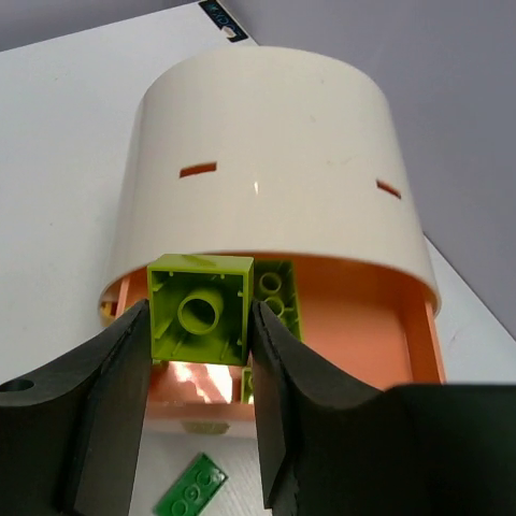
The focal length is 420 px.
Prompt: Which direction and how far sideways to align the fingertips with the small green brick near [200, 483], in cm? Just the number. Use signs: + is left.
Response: +1.2

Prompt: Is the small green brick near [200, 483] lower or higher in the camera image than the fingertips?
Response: lower

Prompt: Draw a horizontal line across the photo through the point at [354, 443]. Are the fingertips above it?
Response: yes

